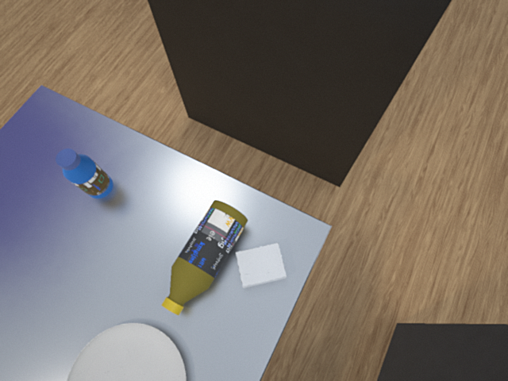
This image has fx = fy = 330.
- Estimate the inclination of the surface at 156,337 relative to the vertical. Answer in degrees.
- 63 deg
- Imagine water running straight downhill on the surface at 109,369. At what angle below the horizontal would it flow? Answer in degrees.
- 0 deg
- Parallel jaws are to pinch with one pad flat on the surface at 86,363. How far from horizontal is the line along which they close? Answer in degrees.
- 65 deg
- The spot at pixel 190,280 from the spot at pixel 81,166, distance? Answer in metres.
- 0.24 metres
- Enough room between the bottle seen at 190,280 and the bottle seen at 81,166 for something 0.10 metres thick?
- Yep
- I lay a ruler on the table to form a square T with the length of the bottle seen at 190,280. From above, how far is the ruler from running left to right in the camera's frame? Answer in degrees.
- 31 deg
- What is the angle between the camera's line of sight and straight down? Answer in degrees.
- 21 deg
